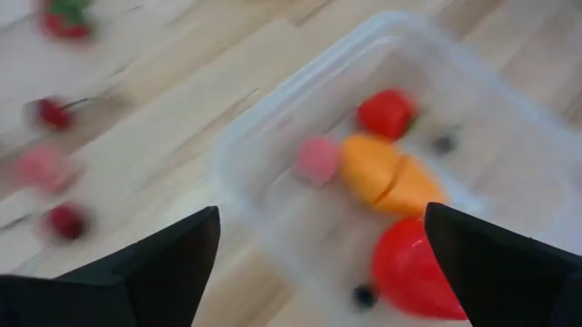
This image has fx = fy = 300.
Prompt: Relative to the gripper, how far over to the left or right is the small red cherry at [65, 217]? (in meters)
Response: Left 0.148 m

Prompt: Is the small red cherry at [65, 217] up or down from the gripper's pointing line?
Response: Down

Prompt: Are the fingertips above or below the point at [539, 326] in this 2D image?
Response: Above

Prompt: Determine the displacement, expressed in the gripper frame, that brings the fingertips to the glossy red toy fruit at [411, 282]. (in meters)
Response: Right 0.051 m, down 0.053 m and forward 0.027 m

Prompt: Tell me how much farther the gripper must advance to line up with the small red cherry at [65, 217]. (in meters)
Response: ~0.058 m

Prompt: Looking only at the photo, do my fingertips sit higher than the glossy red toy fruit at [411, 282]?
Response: Yes

